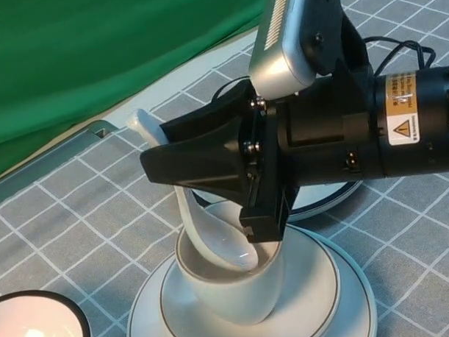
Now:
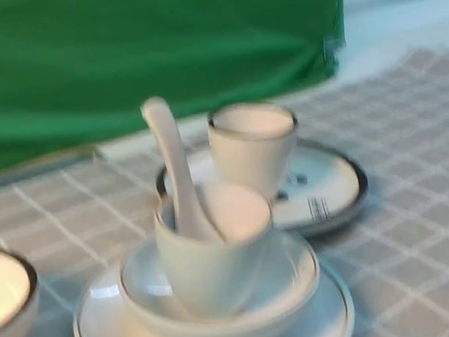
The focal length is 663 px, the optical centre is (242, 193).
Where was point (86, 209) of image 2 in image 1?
[108, 200]
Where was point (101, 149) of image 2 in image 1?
[108, 118]
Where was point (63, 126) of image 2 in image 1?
[67, 105]
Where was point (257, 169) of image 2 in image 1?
hidden
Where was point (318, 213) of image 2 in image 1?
hidden
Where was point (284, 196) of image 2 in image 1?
hidden
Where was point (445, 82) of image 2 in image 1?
out of view
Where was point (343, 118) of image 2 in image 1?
hidden
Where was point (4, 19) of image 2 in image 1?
out of view
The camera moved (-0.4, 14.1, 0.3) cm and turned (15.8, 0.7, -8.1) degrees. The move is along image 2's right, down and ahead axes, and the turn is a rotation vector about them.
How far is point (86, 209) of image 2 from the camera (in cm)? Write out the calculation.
In image 1: (108, 200)
Lens distortion: small
With the camera's turn undone = (108, 200) rotated by (-15.8, -0.7, 8.1) degrees = (81, 367)
Disparity in y = 367 − 209 = 158 px
Pixels from centre = 367 − 193 = 174 px
Depth = (focal length × move down − pixels from centre × move ahead) ÷ disparity = (663 × 14.1 − 174 × 0.3) ÷ 158 = (9348.3 − 52.2) ÷ 158 = 9296.1 ÷ 158 = 58.8 cm
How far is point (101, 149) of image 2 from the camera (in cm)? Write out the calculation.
In image 1: (108, 118)
Lens distortion: small
With the camera's turn undone = (108, 118) rotated by (-15.8, -0.7, 8.1) degrees = (98, 283)
Disparity in y = 283 − 149 = 134 px
Pixels from centre = 283 − 193 = 90 px
Depth = (focal length × move down − pixels from centre × move ahead) ÷ disparity = (663 × 14.1 − 90 × 0.3) ÷ 134 = (9348.3 − 27) ÷ 134 = 9321.3 ÷ 134 = 69.6 cm
